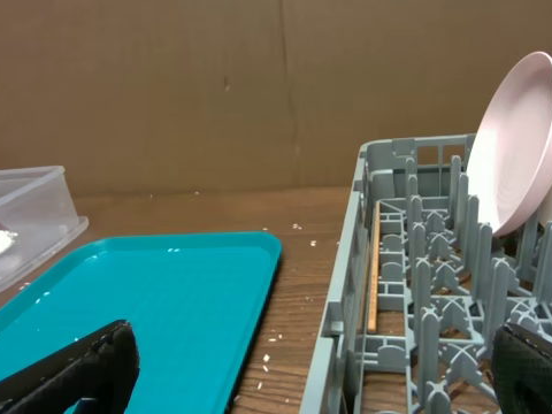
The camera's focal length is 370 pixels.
**Estimate the straight-line distance from the gripper tips to the thin wooden stick at x=376, y=246. Report lengths in millimetres.**
325 millimetres

**Are the gripper fingertips closer than 800 millimetres to the tray at x=182, y=283? Return a boolean.**
true

**how far is the hand from the grey dish rack at x=542, y=286 at the finger tips
Report lengths in millimetres.**
293 millimetres

